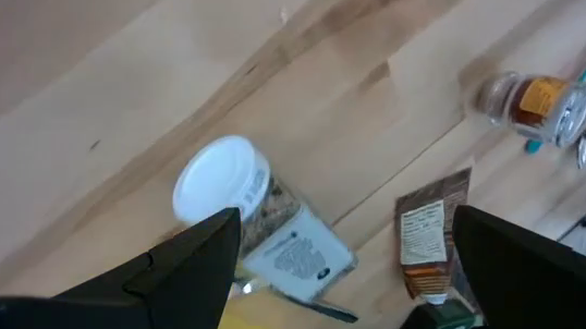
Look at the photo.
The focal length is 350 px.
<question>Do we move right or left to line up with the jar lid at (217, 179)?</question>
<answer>Left</answer>
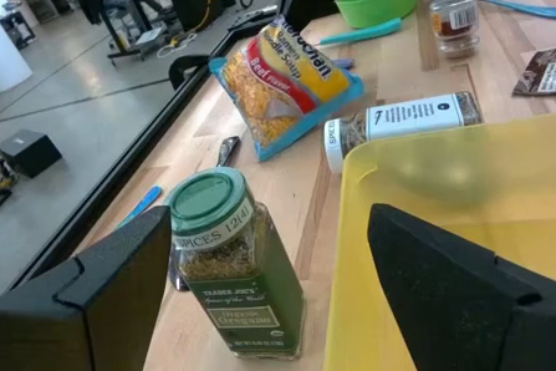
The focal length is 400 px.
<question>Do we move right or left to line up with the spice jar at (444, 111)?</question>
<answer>Right</answer>
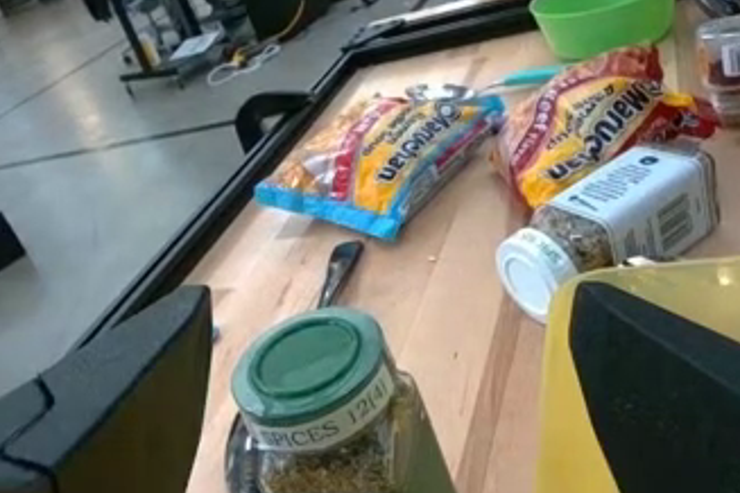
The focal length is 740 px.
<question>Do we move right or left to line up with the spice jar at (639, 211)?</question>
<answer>Right</answer>
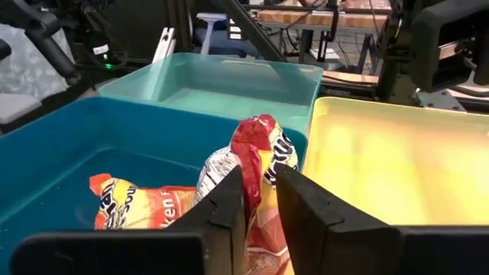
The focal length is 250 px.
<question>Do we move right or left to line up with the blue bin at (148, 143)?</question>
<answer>Left</answer>
